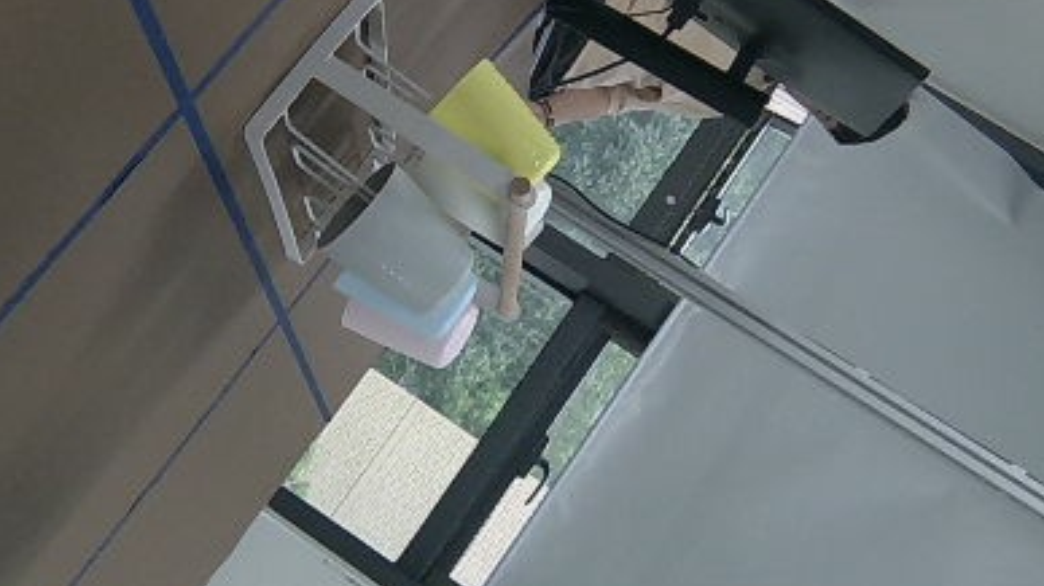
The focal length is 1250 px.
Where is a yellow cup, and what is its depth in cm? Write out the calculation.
Pixel: (485, 108)
Endpoints: (456, 84), (545, 174)
Size in pixels = sqrt((545 - 456)**2 + (174 - 84)**2) = 127 px
Physical size ~ 8.3 cm
Distance from the camera = focal length * physical size / size in pixels = 1250 * 8.3 / 127 = 81.7 cm
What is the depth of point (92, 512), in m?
0.94
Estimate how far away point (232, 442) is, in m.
1.16
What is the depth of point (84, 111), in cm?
61.3
